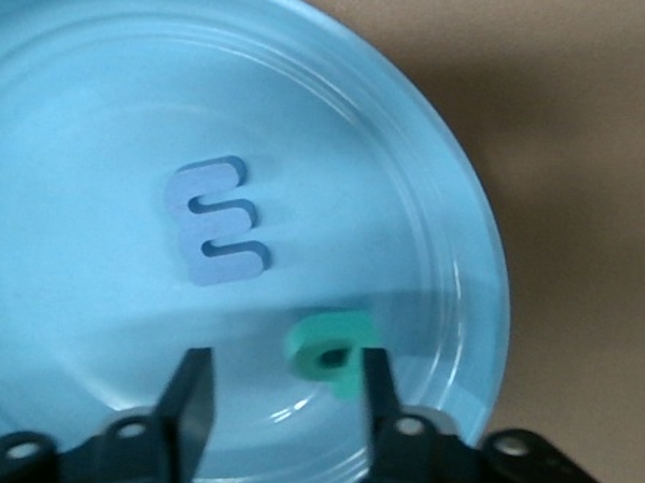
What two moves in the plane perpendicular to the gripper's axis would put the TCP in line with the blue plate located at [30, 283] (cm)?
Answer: 8.2 cm to the left / 2.3 cm up
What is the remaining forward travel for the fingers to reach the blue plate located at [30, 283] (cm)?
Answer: 1.7 cm
